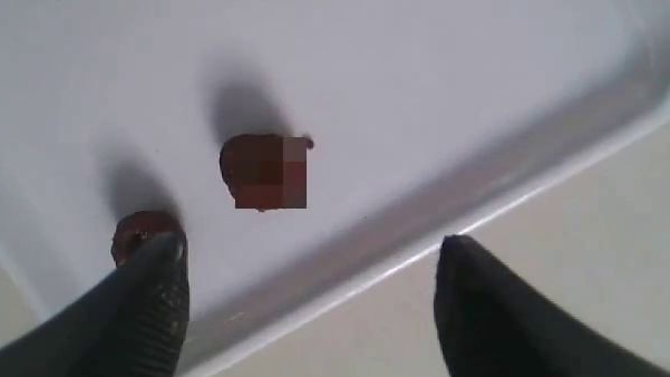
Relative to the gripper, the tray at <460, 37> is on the right.
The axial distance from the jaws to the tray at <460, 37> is 3.5 inches.
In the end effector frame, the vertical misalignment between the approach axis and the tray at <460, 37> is 1.3 inches up.
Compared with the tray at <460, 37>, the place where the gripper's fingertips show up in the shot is lower.
